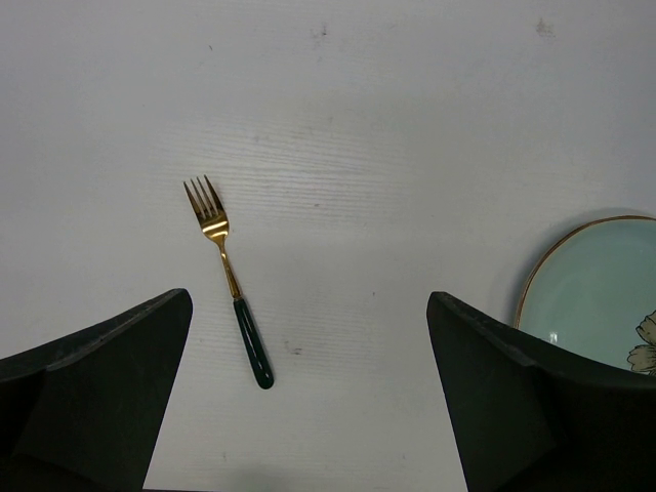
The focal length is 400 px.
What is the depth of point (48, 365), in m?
0.078
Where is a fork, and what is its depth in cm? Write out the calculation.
Location: (231, 282)
Endpoints: (197, 178), (273, 384)
Span in the image = sqrt((273 - 197)**2 + (384 - 178)**2) = 220 px
True span ~ 18.9 cm
Depth = focal length * true span / span in the image = 400 * 18.9 / 220 = 34.4 cm
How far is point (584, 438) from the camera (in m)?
0.061
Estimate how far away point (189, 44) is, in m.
0.328
